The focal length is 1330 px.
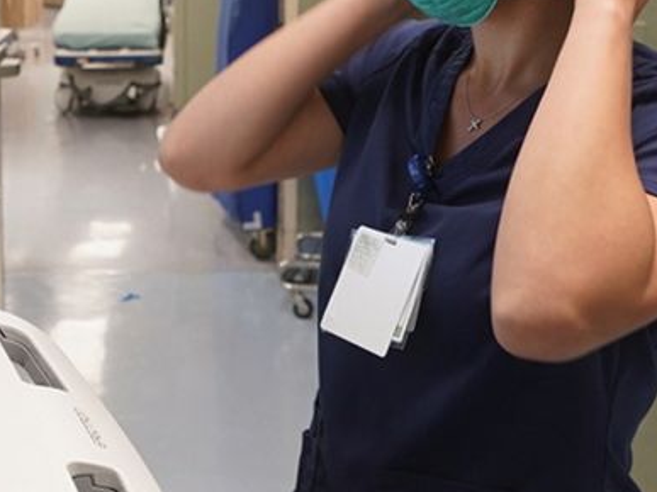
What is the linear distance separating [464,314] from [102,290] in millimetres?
4188

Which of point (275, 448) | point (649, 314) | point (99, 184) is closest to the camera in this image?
point (649, 314)

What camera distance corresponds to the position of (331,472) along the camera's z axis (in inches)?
50.4

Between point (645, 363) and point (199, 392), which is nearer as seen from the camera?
point (645, 363)

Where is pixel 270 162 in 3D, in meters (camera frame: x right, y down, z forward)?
(-0.06, -0.09, 1.44)

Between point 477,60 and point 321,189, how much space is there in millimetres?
3973

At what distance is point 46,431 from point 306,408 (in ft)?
10.9

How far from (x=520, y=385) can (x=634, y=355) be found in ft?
0.39

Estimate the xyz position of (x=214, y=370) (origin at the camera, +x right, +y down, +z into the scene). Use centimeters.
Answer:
(-37, 40, 441)

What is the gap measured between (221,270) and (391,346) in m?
4.40

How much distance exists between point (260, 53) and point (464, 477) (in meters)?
0.50

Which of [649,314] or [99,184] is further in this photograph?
[99,184]

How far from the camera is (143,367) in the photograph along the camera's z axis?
4.43 meters

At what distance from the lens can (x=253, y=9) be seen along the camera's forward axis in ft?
18.0

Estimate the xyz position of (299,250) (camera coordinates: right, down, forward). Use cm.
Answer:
(-11, 1, 543)

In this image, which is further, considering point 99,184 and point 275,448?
point 99,184

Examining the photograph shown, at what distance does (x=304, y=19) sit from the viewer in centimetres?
141

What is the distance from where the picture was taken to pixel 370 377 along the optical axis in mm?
1249

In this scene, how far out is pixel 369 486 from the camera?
123 centimetres

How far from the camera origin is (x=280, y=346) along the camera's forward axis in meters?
4.65

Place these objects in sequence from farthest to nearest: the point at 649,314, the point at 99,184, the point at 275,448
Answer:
1. the point at 99,184
2. the point at 275,448
3. the point at 649,314

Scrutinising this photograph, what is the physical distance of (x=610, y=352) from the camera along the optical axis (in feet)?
3.90

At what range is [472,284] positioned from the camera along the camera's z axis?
47.2 inches
